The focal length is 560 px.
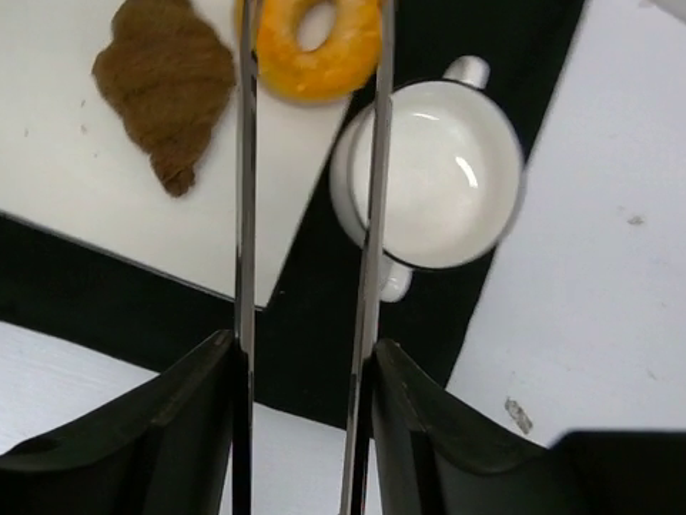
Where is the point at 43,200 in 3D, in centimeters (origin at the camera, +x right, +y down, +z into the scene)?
(-16.7, -3.2, 30.7)

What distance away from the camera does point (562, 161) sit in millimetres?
398

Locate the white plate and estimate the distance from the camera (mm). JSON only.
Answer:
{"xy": [26, 109], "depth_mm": 304}

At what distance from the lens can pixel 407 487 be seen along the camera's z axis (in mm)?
76

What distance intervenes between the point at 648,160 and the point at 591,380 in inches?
6.52

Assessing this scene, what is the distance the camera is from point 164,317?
327 mm

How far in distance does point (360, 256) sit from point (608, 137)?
0.204m

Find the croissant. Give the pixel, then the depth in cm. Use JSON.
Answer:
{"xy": [169, 80], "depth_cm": 28.1}

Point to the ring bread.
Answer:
[304,73]

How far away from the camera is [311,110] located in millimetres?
333

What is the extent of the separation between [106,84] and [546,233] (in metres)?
0.296

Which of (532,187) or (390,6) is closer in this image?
(390,6)

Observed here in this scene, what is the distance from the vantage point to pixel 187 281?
1.070ft

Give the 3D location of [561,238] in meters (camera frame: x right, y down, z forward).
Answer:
(0.154, -0.013, 0.401)

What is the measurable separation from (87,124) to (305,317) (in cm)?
16.8

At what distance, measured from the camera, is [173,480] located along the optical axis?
0.279 feet

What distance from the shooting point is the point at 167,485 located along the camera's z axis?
0.268ft

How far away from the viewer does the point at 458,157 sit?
0.356 meters

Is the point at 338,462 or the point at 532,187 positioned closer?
the point at 338,462

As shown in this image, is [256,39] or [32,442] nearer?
[32,442]
